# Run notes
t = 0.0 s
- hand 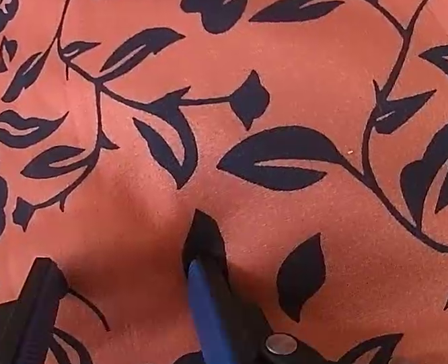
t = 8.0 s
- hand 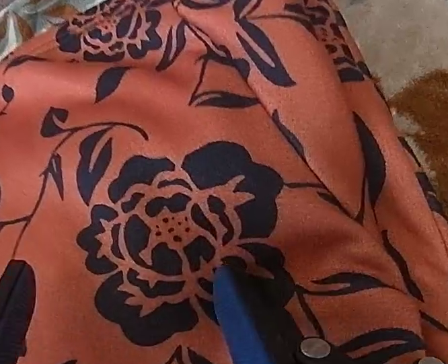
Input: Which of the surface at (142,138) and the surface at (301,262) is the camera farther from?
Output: the surface at (142,138)
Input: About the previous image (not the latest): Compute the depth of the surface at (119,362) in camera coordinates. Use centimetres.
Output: 10.9 cm
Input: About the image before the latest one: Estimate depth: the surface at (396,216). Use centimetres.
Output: 9.6 cm
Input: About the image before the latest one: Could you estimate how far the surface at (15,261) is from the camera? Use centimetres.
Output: 12.5 cm
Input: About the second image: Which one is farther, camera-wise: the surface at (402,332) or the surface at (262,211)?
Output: the surface at (262,211)
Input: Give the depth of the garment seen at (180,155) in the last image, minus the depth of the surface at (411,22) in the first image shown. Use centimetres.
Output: 2.6 cm
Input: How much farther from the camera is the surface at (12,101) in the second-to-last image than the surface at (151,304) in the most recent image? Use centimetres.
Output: 2.4 cm
